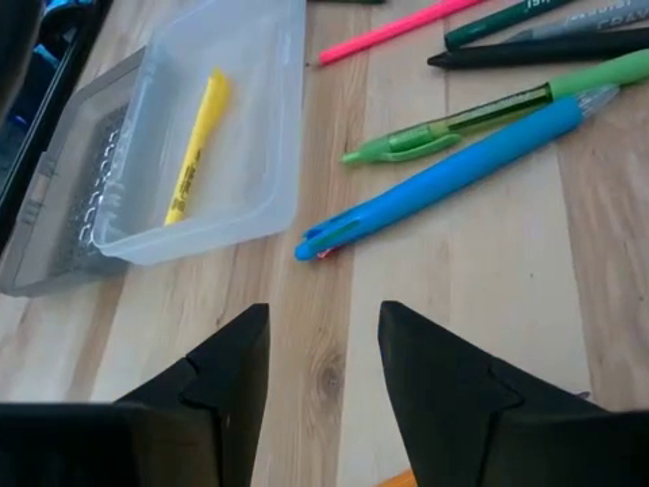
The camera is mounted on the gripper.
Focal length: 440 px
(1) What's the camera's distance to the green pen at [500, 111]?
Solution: 19.9 centimeters
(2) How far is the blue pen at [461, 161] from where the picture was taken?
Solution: 19.3 centimeters
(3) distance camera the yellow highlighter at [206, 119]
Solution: 30.5 centimeters
